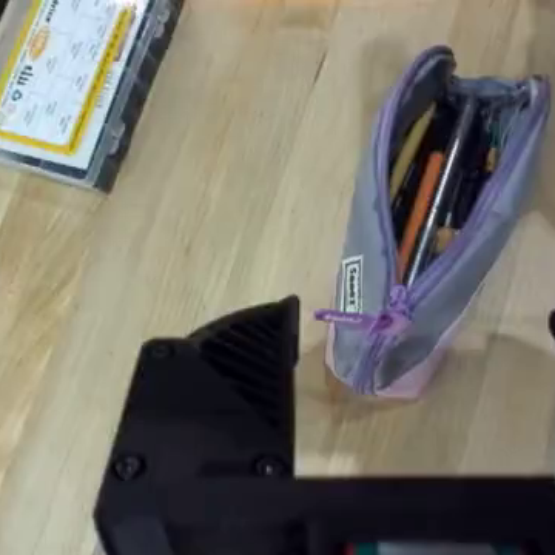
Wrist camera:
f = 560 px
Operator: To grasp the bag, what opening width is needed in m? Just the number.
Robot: 0.091
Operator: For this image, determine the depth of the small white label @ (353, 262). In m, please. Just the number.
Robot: 0.356
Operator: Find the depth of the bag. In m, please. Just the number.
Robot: 0.309
